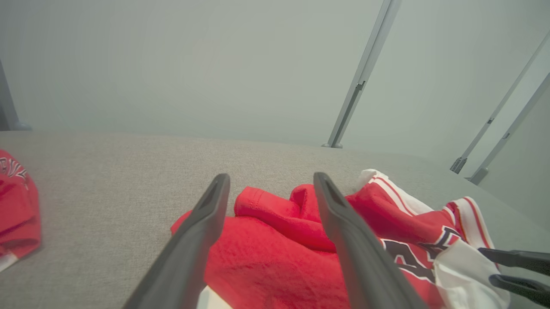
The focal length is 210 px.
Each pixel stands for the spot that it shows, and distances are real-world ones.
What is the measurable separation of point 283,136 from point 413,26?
22.98 inches

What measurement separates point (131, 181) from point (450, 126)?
1356mm

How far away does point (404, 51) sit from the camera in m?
0.75

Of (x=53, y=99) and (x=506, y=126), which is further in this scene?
(x=506, y=126)

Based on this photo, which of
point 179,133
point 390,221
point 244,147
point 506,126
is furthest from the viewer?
point 506,126

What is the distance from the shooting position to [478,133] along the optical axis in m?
1.19

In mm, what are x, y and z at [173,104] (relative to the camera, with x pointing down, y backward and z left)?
(-129, -601, 283)

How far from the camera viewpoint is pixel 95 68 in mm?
496

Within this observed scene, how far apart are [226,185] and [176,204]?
15.4 cm

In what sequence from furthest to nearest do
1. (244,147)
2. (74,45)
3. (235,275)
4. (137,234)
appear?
(74,45)
(244,147)
(137,234)
(235,275)

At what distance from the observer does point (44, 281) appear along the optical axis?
0.14 metres

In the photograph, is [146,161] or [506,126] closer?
[146,161]

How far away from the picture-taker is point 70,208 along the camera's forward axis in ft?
0.62

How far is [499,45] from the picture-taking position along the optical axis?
0.87 metres

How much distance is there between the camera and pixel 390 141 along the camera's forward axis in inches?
38.77

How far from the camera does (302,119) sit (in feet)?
2.55

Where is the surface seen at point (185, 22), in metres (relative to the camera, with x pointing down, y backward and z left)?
(-0.311, -0.512, 0.215)

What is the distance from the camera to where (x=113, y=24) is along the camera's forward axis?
18.33 inches

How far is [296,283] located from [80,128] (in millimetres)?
680

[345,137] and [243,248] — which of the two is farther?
[345,137]

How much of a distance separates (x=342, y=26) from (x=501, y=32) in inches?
30.90

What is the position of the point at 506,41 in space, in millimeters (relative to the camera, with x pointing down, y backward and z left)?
(-482, -873, -1024)

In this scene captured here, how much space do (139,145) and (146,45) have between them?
332mm
